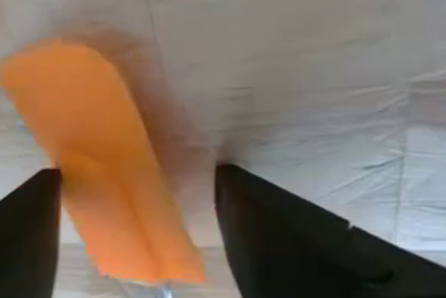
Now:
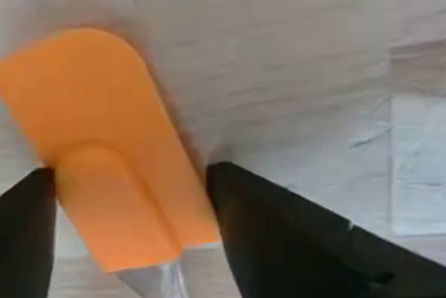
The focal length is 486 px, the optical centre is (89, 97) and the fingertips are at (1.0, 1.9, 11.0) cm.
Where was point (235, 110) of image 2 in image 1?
[246, 129]
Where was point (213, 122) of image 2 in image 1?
[224, 137]
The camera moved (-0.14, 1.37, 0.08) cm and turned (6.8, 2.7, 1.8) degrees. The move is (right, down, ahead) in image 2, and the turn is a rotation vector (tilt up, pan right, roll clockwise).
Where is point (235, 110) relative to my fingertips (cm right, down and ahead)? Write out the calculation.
Match in image 1: (246, 129)
Lens distortion: small
With the camera's turn undone = (246, 129) rotated by (-6.8, -2.7, -1.8) degrees = (225, 182)
Disparity in y = 182 - 110 = 72 px
Pixels from centre = 182 - 97 = 85 px
Depth = (focal length * move down - pixels from centre * move ahead) / disparity = (486 * 1.37 - 85 * 0.08) / 72 = (665.82 - 6.8) / 72 = 659.02 / 72 = 9.2 cm
Right of the camera = (x - centre x) * depth / focal length = (235 - 89) * 9.2 / 486 = 2.8 cm
Down from the camera = (y - centre y) * depth / focal length = (110 - 97) * 9.2 / 486 = 0.2 cm
From the fingertips = (right, down, depth) - fingertips = (2.8, 0.2, 9.2) - (1.0, 1.9, 11.0) = (1.8, -1.7, -1.8) cm
If I closed now, would that point be between the fingertips? no
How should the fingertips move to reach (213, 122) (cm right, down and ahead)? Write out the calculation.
Match in image 1: (224, 137)
Lens distortion: small
With the camera's turn undone = (224, 137) rotated by (-6.8, -2.7, -1.8) degrees = (204, 191)
Disparity in y = 191 - 122 = 69 px
Pixels from centre = 191 - 97 = 94 px
Depth = (focal length * move down - pixels from centre * move ahead) / disparity = (486 * 1.37 - 94 * 0.08) / 69 = (665.82 - 7.52) / 69 = 658.3 / 69 = 9.5 cm
Right of the camera = (x - centre x) * depth / focal length = (213 - 89) * 9.5 / 486 = 2.4 cm
Down from the camera = (y - centre y) * depth / focal length = (122 - 97) * 9.5 / 486 = 0.5 cm
From the fingertips = (right, down, depth) - fingertips = (2.4, 0.5, 9.5) - (1.0, 1.9, 11.0) = (1.4, -1.4, -1.5) cm
If I closed now, would that point be between the fingertips? no
